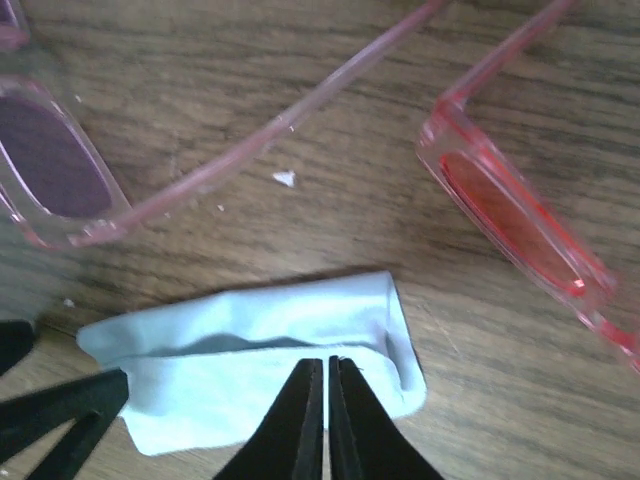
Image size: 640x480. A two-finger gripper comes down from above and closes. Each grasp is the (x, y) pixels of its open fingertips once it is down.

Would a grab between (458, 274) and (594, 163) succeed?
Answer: Yes

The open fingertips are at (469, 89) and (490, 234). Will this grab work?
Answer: No

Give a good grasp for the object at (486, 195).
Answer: [[479, 250], [566, 189]]

